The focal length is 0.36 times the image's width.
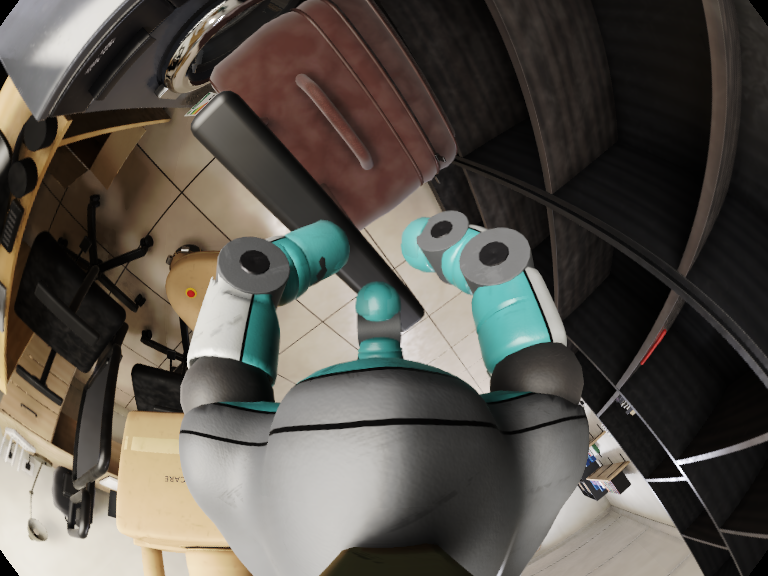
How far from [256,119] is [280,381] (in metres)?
1.866

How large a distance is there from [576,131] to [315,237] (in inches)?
25.35

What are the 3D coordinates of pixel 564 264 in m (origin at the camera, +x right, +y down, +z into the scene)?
(0.518, -0.068, 0.688)

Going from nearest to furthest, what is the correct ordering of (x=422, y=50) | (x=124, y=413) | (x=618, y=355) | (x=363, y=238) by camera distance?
1. (x=363, y=238)
2. (x=422, y=50)
3. (x=618, y=355)
4. (x=124, y=413)

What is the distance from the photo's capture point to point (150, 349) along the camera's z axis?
1.207 m

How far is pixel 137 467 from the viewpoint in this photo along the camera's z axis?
0.304m

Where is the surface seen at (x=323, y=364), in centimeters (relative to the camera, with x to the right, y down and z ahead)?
(-39.5, 50.0, 175.5)

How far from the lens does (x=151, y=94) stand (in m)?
0.363

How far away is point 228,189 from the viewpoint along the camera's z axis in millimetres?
974

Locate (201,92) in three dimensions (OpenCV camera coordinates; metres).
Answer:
(-0.630, -0.675, 0.654)

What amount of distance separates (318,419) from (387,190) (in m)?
0.524

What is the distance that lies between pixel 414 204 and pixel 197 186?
99.8 centimetres

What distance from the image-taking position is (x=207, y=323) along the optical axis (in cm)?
6.0

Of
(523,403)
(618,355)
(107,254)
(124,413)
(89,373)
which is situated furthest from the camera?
(124,413)

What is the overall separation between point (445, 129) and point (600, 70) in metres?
0.431

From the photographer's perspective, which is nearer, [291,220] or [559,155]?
[291,220]

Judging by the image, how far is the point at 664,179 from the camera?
362mm

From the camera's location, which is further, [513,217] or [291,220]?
[513,217]

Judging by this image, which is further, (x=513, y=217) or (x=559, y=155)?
(x=513, y=217)

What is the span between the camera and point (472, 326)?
2.106 m

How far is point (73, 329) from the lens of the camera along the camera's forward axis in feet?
1.355

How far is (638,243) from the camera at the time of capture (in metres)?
0.346

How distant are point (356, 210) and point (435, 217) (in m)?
0.441
